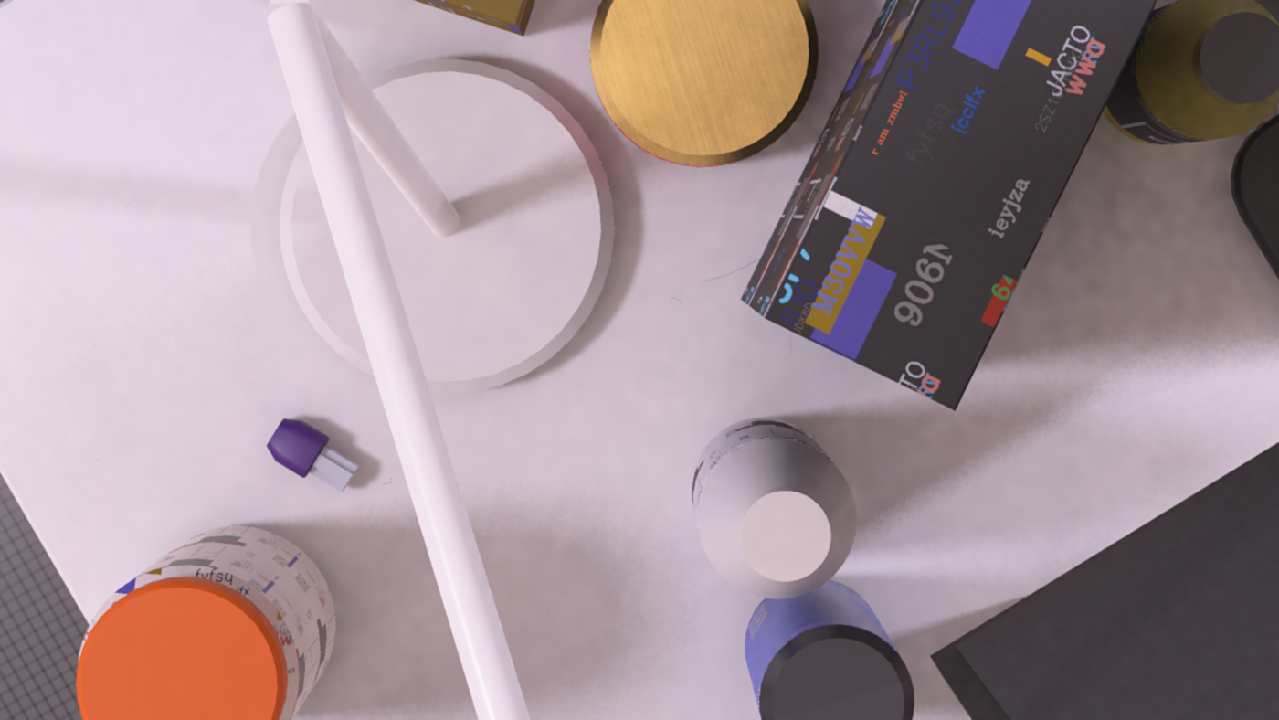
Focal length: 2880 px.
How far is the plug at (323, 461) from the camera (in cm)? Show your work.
Physical span ≈ 3.4 cm
Edge pixels: (275, 432), (350, 478)
Apparent span = √((350 - 275)² + (478 - 432)²) = 88 px
Distance from the camera = focal length · physical span / apparent span = 2880 · 3.4 / 88 = 111.3 cm
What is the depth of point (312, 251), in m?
1.083
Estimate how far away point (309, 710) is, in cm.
111.1
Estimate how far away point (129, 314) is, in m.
1.102
